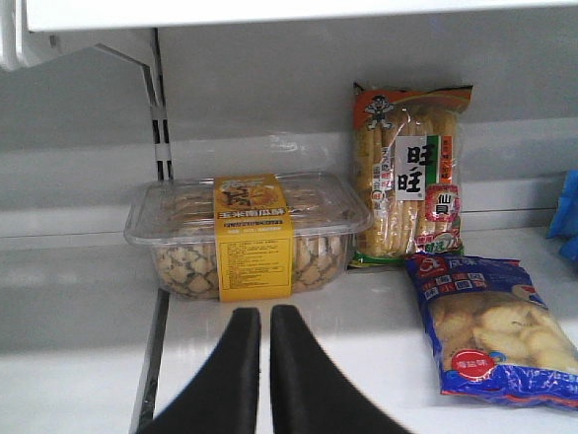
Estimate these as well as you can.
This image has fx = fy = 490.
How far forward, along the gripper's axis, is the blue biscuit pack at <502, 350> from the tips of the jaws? 21.0cm
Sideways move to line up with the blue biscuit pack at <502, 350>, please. 18.6cm right
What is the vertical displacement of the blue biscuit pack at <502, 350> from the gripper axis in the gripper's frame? 15.5cm down
